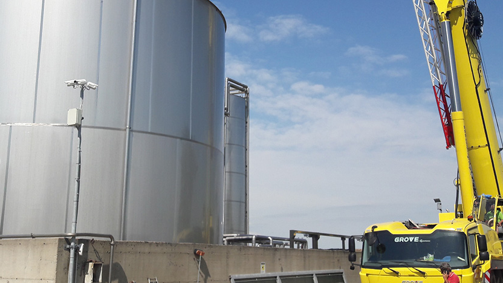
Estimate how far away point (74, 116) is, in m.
11.188
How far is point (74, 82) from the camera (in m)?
11.188
